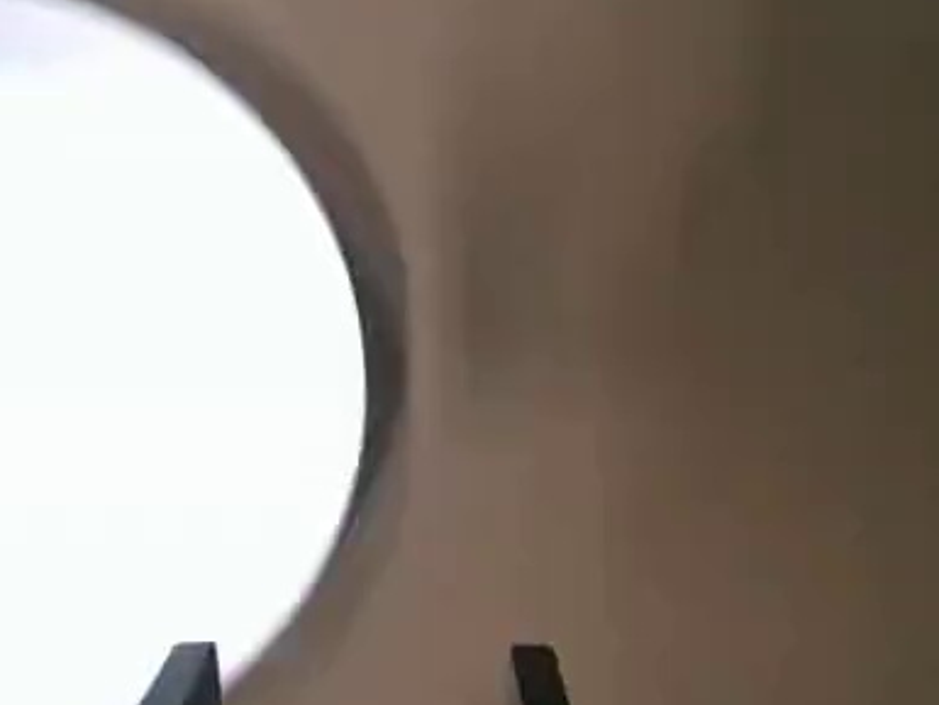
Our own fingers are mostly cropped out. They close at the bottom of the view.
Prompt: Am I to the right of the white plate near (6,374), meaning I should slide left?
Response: Yes.

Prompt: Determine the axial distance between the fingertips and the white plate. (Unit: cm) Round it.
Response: 8 cm.

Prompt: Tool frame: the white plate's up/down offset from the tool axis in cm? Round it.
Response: Up: 4 cm.

